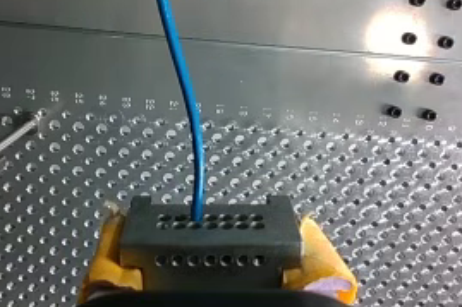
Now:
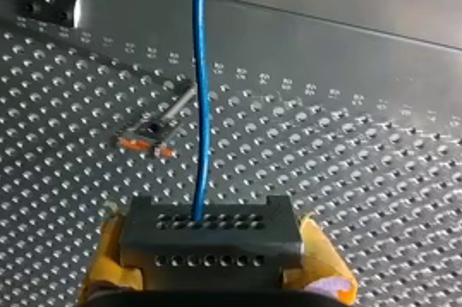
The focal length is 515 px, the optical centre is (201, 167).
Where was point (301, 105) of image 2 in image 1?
[144, 120]
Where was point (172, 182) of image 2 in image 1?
[32, 218]
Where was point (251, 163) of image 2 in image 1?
[108, 185]
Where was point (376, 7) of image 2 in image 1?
[193, 16]
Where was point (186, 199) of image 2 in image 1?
[50, 233]
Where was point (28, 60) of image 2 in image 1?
out of view
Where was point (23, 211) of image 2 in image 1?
out of view
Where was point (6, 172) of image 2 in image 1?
out of view
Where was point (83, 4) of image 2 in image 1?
out of view
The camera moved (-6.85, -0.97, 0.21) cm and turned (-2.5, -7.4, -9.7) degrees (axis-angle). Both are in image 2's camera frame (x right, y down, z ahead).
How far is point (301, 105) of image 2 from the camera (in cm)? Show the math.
Match in image 1: (144, 120)
Lens distortion: small
Corrected for the turn = (144, 120) rotated by (2.5, 7.4, 9.7) degrees = (221, 94)
Shift in x = 221 - 301 = -80 px
Pixels from centre = 221 - 201 = 20 px
Depth = (focal length · move right - pixels from centre · move ahead) / shift = (515 · (-6.85) - 20 · 0.21) / (-80) = (-3527.75 - 4.2) / (-80) = -3531.95 / (-80) = 44.1 cm
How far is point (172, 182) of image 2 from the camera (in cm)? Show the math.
Match in image 1: (32, 218)
Lens distortion: small
Corrected for the turn = (32, 218) rotated by (2.5, 7.4, 9.7) degrees = (99, 172)
Shift in x = 99 - 172 = -73 px
Pixels from centre = 99 - 201 = -102 px
Depth = (focal length · move right - pixels from centre · move ahead) / shift = (515 · (-6.85) - (-102) · 0.21) / (-73) = (-3527.75 - (-21.42)) / (-73) = -3506.33 / (-73) = 48.0 cm
